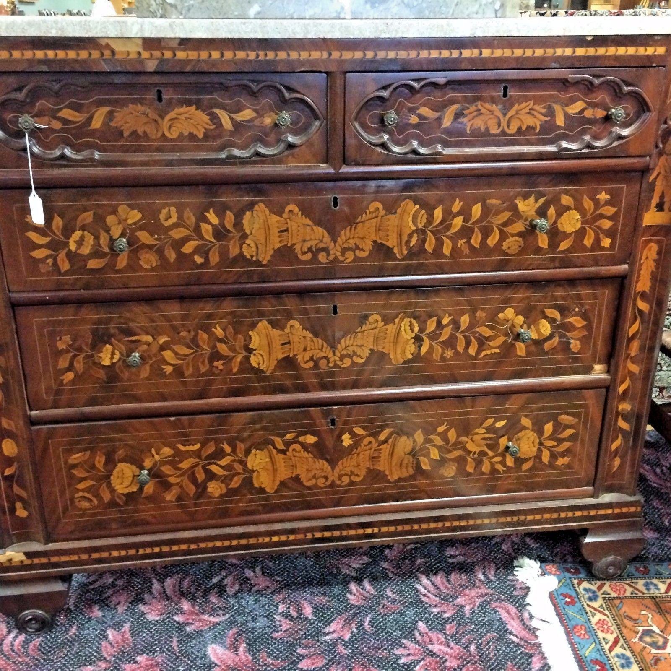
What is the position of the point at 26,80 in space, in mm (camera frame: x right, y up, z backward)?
(-464, 383, -1012)

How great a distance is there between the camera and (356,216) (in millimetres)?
1156

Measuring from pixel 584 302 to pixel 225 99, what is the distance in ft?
2.43

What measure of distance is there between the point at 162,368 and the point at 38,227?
0.31 metres

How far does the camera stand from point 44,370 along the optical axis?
1.17 meters

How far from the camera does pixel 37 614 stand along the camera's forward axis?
133 centimetres

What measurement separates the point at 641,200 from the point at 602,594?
819 millimetres

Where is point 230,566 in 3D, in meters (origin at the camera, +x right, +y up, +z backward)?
(-0.24, -0.52, -1.53)

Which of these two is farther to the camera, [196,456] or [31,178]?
[196,456]

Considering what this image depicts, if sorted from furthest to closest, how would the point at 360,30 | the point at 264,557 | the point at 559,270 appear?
the point at 264,557 > the point at 559,270 > the point at 360,30

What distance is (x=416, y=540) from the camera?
54.8 inches

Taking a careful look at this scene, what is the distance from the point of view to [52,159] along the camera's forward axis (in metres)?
1.06

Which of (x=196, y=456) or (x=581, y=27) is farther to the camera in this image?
(x=196, y=456)

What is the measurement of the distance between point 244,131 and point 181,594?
0.97 m

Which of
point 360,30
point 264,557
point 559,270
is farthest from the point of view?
point 264,557

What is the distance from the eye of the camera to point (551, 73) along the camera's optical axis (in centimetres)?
110

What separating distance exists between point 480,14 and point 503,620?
1.17 m

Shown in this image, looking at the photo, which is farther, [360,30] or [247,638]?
[247,638]

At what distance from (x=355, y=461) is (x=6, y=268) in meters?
0.71

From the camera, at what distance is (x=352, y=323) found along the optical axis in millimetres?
1226

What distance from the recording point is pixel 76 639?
1.33 m

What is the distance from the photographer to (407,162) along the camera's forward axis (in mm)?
1132

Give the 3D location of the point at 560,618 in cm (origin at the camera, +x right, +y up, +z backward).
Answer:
(45, -57, -136)
